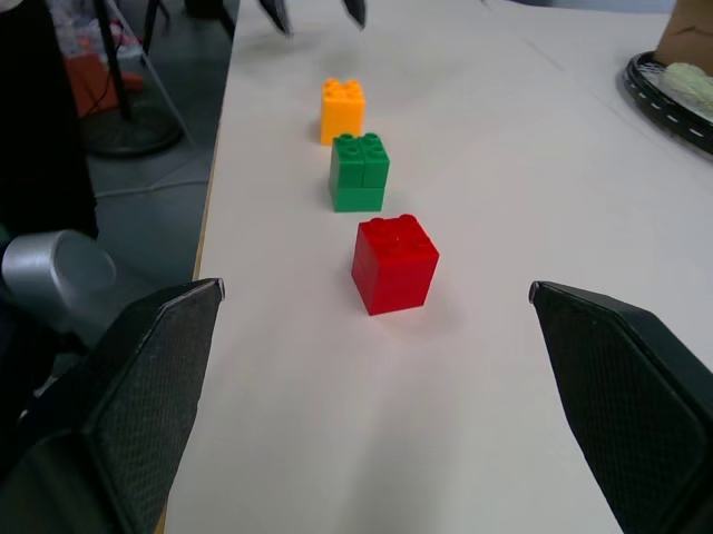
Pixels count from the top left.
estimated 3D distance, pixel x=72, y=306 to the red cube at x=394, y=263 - 33.1 centimetres.
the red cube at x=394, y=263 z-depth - 19.7 centimetres.
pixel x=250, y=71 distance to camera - 41.7 centimetres.
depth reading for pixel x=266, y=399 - 17.7 centimetres.
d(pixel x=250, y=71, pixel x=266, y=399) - 34.4 centimetres.
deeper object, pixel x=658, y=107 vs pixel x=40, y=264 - Pixel x=658, y=107.
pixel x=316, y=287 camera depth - 22.8 centimetres.
